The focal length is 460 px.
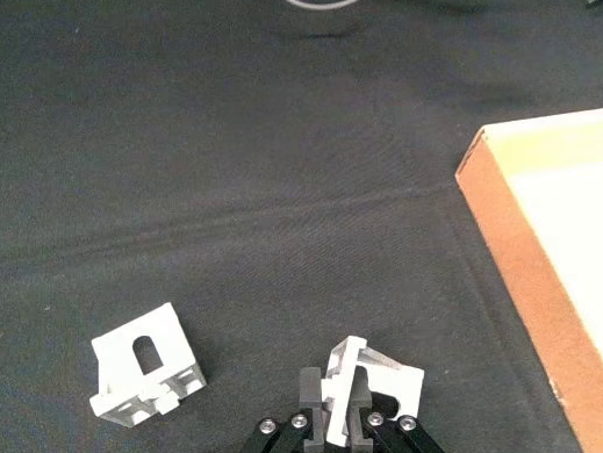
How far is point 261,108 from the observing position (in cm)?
26.6

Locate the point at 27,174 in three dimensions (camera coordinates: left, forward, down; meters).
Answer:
(0.140, 0.231, -0.027)

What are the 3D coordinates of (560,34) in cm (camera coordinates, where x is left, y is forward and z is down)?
(-18.6, 32.4, -13.8)

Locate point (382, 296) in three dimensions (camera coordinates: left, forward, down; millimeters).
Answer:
(-38, 215, 33)

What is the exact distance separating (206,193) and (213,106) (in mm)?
60

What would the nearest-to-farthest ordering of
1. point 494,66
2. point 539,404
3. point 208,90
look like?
point 539,404
point 208,90
point 494,66

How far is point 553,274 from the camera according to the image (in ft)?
0.621

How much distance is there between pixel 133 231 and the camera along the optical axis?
22.1cm

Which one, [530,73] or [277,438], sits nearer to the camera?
[277,438]

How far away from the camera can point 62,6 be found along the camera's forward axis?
11.52 inches

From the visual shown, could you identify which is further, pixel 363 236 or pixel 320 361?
pixel 363 236

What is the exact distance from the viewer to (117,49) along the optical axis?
0.279 m

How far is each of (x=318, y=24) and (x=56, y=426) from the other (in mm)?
272

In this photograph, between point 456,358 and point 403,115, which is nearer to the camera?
point 456,358

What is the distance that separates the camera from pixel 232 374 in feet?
0.633

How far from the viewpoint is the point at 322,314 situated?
0.686 ft

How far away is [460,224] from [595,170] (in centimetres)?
9.6

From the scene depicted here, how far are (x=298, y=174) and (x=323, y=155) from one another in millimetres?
20

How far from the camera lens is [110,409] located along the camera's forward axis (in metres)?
0.146

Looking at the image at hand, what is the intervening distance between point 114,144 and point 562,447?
255 mm

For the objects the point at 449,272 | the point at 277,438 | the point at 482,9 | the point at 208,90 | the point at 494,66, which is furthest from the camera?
the point at 482,9

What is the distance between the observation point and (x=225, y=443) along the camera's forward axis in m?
0.180

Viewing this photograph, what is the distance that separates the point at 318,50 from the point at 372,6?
6.4 centimetres
